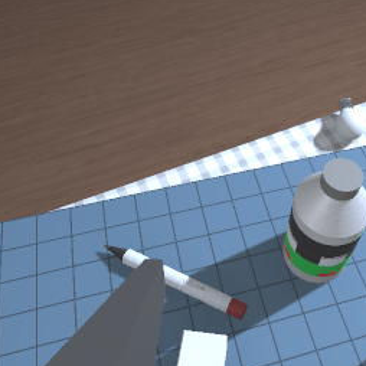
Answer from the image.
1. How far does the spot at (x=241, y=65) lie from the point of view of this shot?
The spot at (x=241, y=65) sits about 1.902 m away.
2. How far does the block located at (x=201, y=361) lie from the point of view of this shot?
The block located at (x=201, y=361) sits about 0.350 m away.
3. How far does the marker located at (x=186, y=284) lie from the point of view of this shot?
The marker located at (x=186, y=284) sits about 0.406 m away.
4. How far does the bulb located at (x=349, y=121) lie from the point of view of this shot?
The bulb located at (x=349, y=121) sits about 0.471 m away.
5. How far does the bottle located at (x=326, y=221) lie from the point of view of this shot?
The bottle located at (x=326, y=221) sits about 0.329 m away.
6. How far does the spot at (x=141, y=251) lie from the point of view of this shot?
The spot at (x=141, y=251) sits about 0.443 m away.
